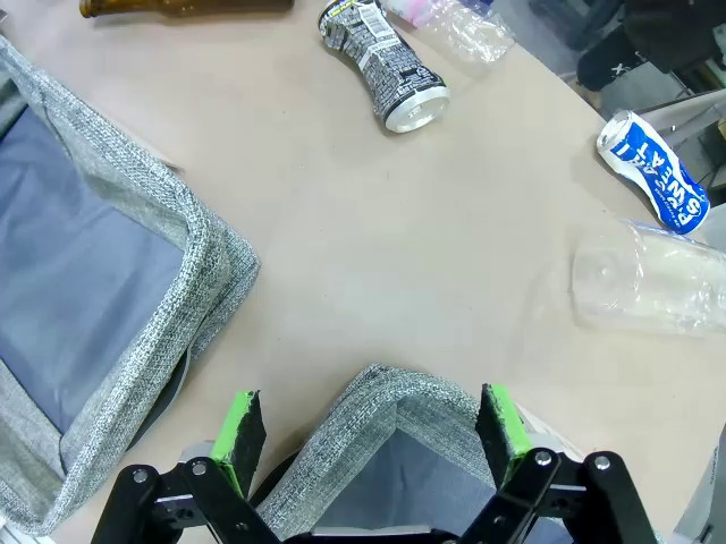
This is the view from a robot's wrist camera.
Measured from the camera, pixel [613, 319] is 30.0 centimetres away.
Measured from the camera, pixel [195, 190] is 26.5 centimetres away.
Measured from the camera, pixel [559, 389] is 28.3 centimetres away.
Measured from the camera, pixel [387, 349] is 26.8 centimetres away.
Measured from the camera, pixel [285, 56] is 29.2 centimetres away.
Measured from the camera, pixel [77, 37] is 26.6 centimetres away.
